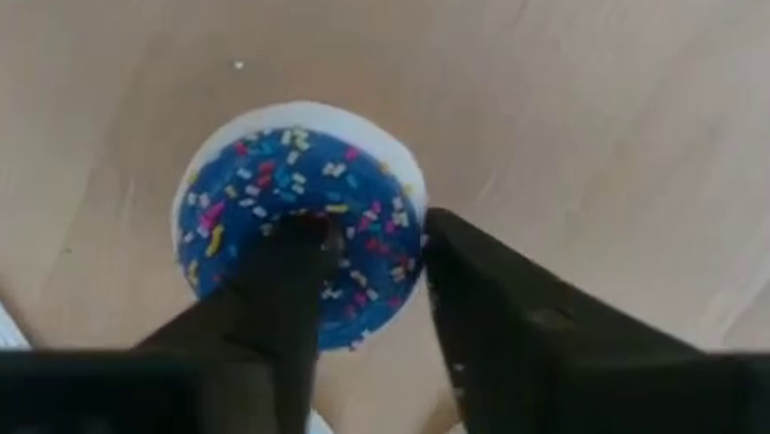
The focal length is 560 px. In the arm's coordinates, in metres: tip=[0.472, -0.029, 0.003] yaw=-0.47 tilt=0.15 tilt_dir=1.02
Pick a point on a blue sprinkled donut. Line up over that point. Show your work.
Blue sprinkled donut: at (297, 172)
Where the gripper would land: (361, 241)
Gap right in the image ≈ -0.012 m
Gap up in the image ≈ 0.017 m
Image right, in the arm's axes = (cos(yaw), sin(yaw)) = (cos(-0.47), sin(-0.47)) = (0.892, -0.453)
Image up, in the arm's axes = (-sin(yaw), cos(yaw)) = (0.453, 0.892)
Move = gap right * image right + gap up * image up = -0.012 * (0.892, -0.453) + 0.017 * (0.453, 0.892) = (-0.003, 0.021) m
New position = tip + move = (0.472, -0.029) + (-0.003, 0.021) = (0.469, -0.008) m
Distance to move = sqrt((-0.003)^2 + 0.021^2) = 0.021 m
Lined up already (within 0.02 m)? 0.021 >= 0.02, so no
